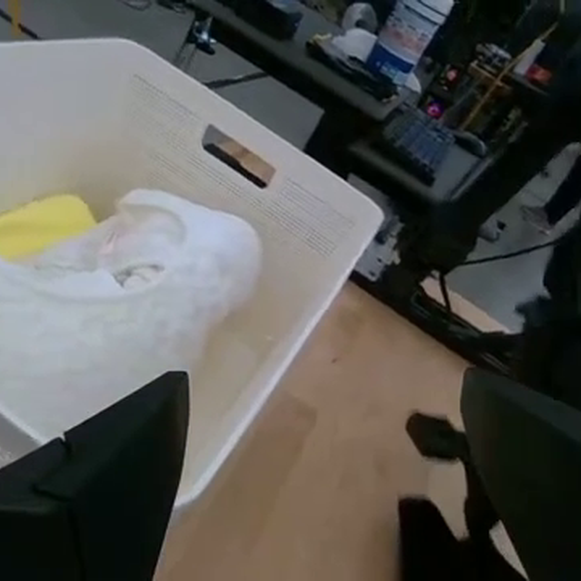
Q: Gripper fingertips — closer to the white cloth seen at x=63, y=328 or the yellow cloth seen at x=52, y=218?
A) the yellow cloth B) the white cloth
A: B) the white cloth
